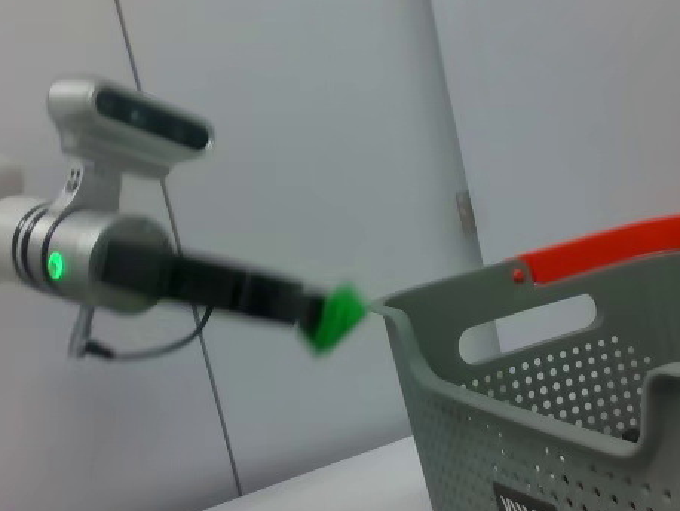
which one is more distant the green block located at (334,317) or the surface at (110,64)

In this photo, of the green block located at (334,317) and the surface at (110,64), the more distant one is the surface at (110,64).

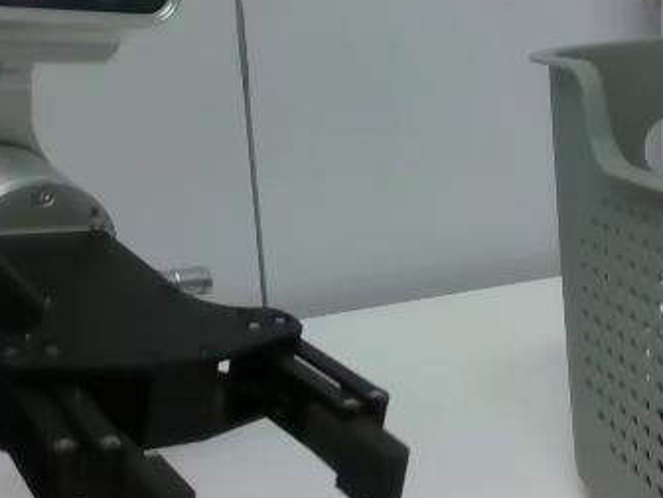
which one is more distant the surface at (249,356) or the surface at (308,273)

In this photo, of the surface at (249,356) and the surface at (308,273), the more distant one is the surface at (308,273).

